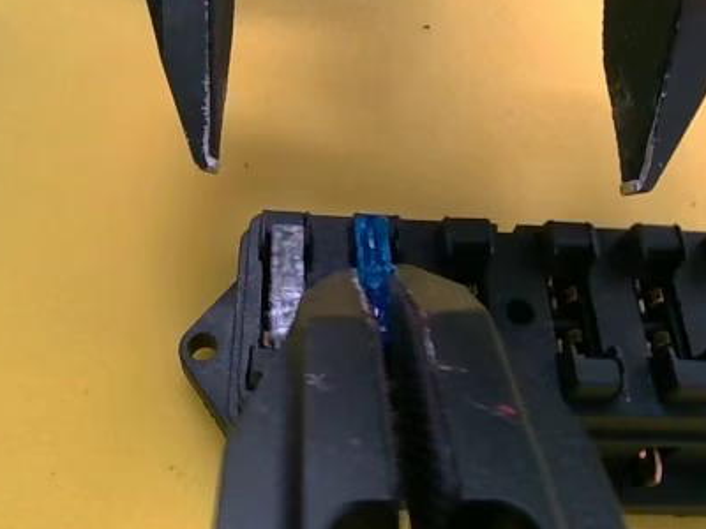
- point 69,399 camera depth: 12.1 cm.
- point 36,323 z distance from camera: 12.7 cm.
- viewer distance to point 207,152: 11.9 cm.
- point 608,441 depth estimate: 11.7 cm.
